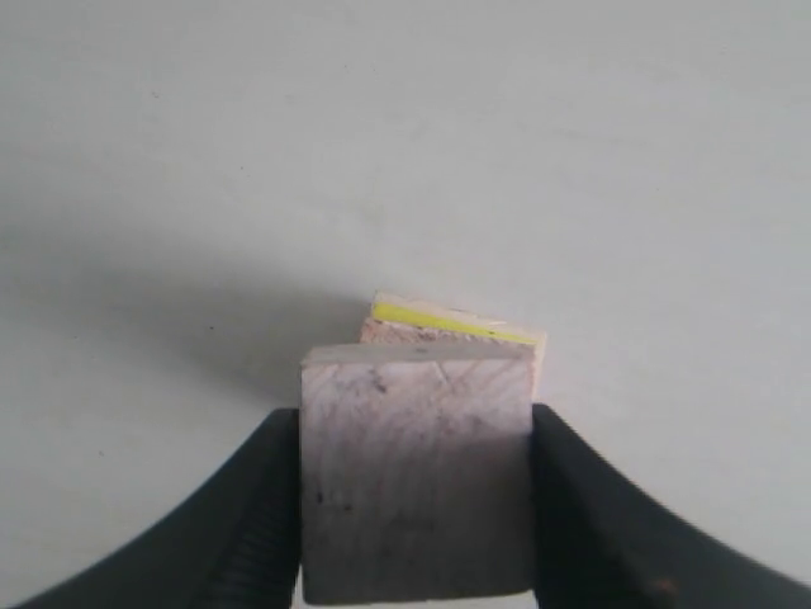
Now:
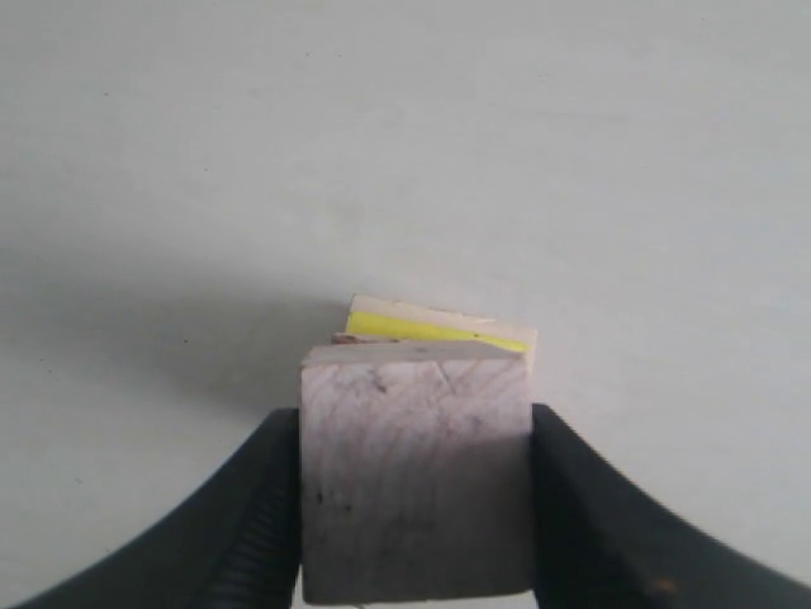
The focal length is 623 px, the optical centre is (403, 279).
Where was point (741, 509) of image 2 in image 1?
[736, 515]
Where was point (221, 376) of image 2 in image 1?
[243, 362]
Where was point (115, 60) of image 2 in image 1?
[159, 59]
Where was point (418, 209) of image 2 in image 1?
[438, 213]
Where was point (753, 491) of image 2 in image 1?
[748, 498]
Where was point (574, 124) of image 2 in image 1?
[591, 139]
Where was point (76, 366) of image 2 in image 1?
[107, 346]
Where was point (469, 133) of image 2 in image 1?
[490, 143]
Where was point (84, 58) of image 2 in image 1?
[129, 57]
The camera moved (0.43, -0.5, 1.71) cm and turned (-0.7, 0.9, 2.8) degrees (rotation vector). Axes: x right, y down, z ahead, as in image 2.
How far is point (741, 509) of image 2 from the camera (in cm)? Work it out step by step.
Match in image 1: (736, 515)
Lens distortion: small
Without the rotation = (736, 515) rotated by (0.7, -0.9, -2.8) degrees = (733, 488)
Parallax in y = 488 - 509 = -21 px
Pixels from centre = 488 - 279 = 209 px
Depth = (focal length * move down - pixels from centre * move ahead) / parallax = (623 * (-0.5) - 209 * 1.71) / (-21) = (-311.5 - 357.39) / (-21) = -668.89 / (-21) = 31.9 cm
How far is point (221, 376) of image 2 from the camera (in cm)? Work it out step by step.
Match in image 1: (243, 362)
Lens distortion: small
Without the rotation = (243, 362) rotated by (0.7, -0.9, -2.8) degrees = (237, 363)
Parallax in x = 237 - 221 = 16 px
Pixels from centre = 237 - 403 = -166 px
Depth = (focal length * move right - pixels from centre * move ahead) / parallax = (623 * 0.43 - (-166) * 1.71) / 16 = (267.89 - (-283.86)) / 16 = 551.75 / 16 = 34.5 cm
